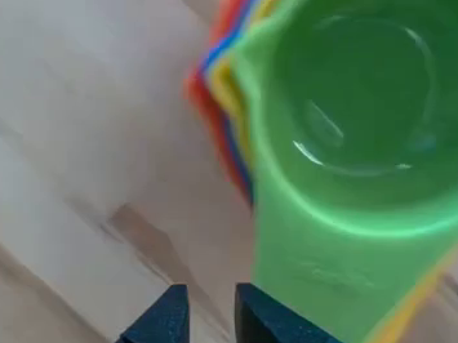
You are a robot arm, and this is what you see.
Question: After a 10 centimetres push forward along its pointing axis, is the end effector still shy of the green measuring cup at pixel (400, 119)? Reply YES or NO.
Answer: NO

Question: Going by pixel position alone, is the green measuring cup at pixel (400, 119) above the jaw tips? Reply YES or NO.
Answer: YES.

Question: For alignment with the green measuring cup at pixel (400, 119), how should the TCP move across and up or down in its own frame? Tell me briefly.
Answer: Move the gripper 6.7 centimetres right and 4.1 centimetres up.

